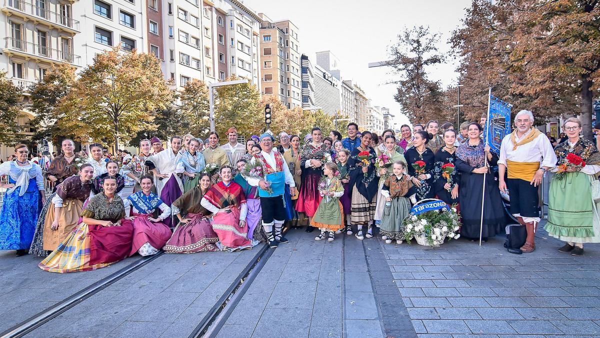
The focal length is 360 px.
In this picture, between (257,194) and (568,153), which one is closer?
(568,153)

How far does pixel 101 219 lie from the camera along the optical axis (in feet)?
18.4

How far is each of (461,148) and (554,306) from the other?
3188 mm

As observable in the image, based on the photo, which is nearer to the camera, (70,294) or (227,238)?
(70,294)

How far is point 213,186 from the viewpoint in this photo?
646 centimetres

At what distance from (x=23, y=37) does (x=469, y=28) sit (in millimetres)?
29762

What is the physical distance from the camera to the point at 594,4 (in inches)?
420

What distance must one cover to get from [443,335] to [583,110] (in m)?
13.7

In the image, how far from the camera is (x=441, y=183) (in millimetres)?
6395

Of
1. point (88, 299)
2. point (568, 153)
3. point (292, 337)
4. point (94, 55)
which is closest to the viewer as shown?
point (292, 337)

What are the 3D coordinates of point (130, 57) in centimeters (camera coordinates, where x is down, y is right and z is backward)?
(-691, -1057, -2217)

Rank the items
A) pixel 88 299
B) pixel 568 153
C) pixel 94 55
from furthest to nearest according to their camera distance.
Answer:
pixel 94 55
pixel 568 153
pixel 88 299

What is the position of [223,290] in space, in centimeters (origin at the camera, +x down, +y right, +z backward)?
(149, -94, -436)

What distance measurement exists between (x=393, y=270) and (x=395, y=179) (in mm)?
1871

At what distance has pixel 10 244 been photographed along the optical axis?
6.00 metres

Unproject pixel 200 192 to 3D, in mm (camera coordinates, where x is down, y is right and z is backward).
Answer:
(438, -1861, -6645)

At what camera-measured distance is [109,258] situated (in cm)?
550

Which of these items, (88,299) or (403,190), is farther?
(403,190)

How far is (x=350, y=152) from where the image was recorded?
7.43m

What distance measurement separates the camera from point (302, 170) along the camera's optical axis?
297 inches

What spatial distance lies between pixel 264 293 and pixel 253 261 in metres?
1.28

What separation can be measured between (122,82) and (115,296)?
19651 millimetres

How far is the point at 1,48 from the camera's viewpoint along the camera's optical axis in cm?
2448
